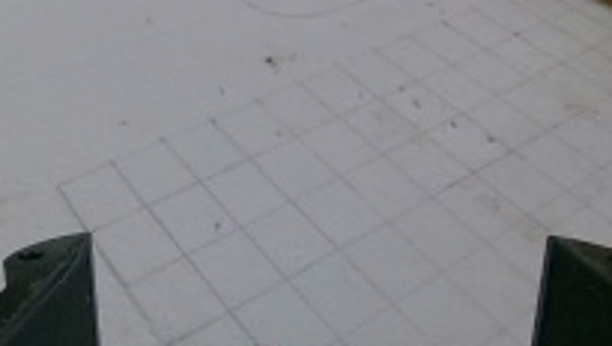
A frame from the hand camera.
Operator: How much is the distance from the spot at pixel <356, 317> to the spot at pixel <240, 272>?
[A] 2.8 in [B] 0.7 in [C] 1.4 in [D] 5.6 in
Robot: C
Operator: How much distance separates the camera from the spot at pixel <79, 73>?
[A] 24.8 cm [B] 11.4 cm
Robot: A
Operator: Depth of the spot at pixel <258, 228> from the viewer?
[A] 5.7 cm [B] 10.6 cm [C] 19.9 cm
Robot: C
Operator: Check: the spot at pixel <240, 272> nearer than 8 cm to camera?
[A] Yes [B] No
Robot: B
